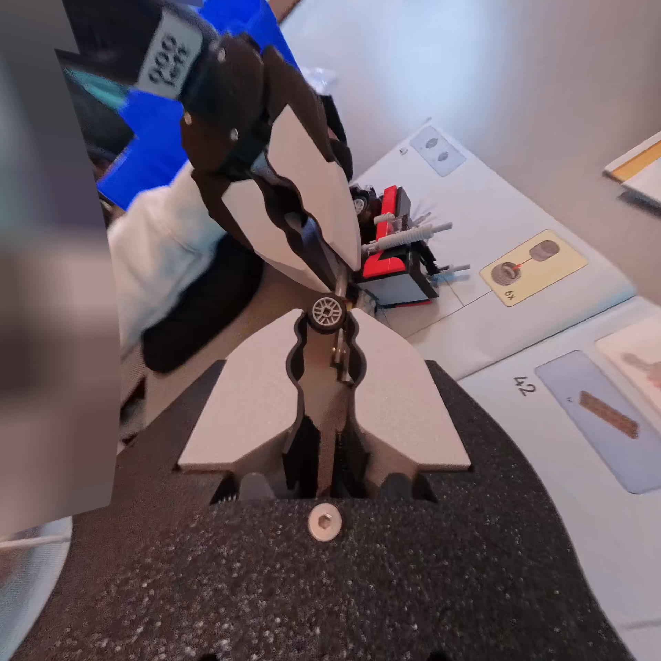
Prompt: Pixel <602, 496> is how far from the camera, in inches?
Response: 4.4 in.

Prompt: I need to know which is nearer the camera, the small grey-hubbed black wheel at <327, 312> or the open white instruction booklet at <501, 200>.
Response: The small grey-hubbed black wheel.

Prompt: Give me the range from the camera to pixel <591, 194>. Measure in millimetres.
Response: 149 mm.

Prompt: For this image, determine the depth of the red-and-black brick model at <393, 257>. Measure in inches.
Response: 5.8 in.

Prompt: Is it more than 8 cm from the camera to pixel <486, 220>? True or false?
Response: True.

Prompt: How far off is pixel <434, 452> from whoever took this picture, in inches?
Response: 2.6 in.

